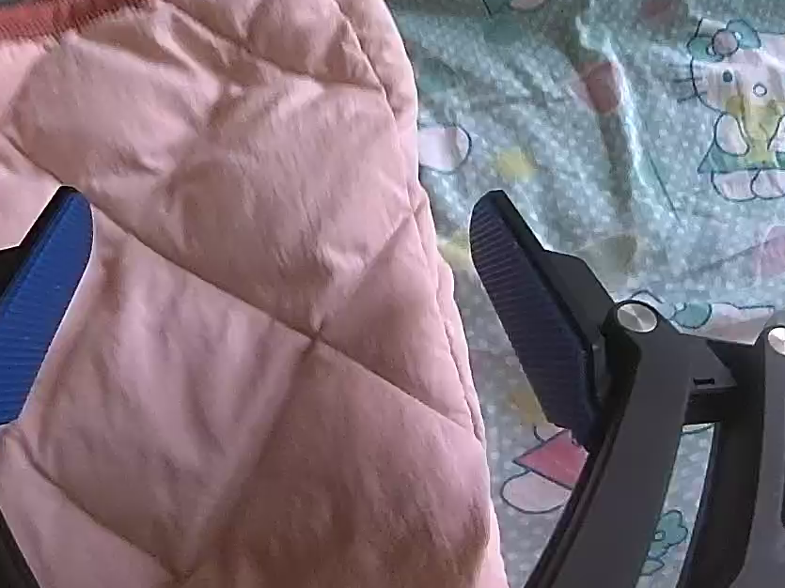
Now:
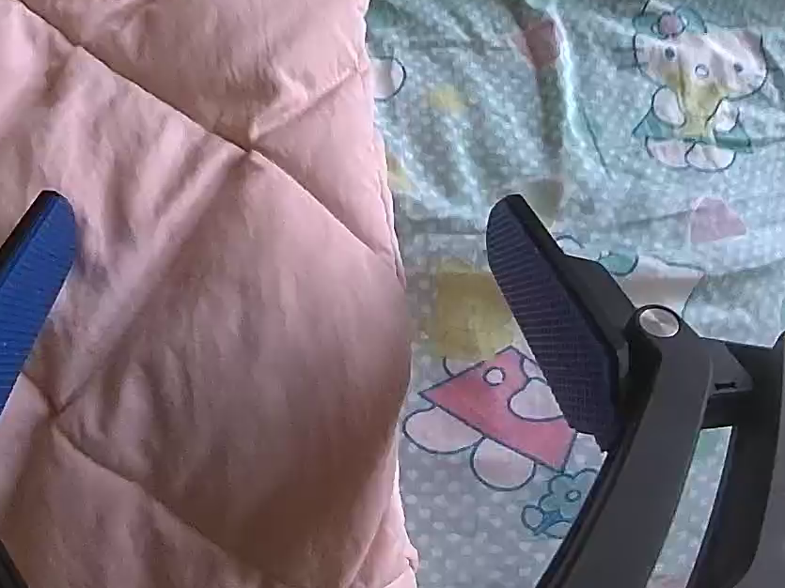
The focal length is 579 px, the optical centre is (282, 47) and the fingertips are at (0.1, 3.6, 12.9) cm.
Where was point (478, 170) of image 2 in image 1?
[552, 235]
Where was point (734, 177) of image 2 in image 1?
out of view
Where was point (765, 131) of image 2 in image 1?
out of view
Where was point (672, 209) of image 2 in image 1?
[741, 247]
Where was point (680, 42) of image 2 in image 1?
[736, 62]
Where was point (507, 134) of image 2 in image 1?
[577, 193]
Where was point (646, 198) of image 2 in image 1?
[716, 239]
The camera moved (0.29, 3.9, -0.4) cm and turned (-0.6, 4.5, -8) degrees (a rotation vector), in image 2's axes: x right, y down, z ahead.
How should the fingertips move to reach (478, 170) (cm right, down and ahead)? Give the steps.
Match in image 1: (552, 235)
Lens distortion: too large to triangulate
Estimated depth ≈ 22.7 cm
Right of the camera ≈ 8.1 cm
Down from the camera ≈ 5.1 cm
Offset = (right, down, depth) - fingertips = (8.1, 5.1, 22.7) - (0.1, 3.6, 12.9) = (8.0, 1.5, 9.8) cm
Between the fingers? no
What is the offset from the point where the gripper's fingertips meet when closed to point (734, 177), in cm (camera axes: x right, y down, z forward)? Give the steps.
Match in image 1: out of view, so can't triangulate
Estimated depth ≈ 19.7 cm
Right of the camera ≈ 20.5 cm
Down from the camera ≈ 5.9 cm
Offset = (right, down, depth) - fingertips = (20.5, 5.9, 19.7) - (0.1, 3.6, 12.9) = (20.4, 2.3, 6.8) cm
Between the fingers? no
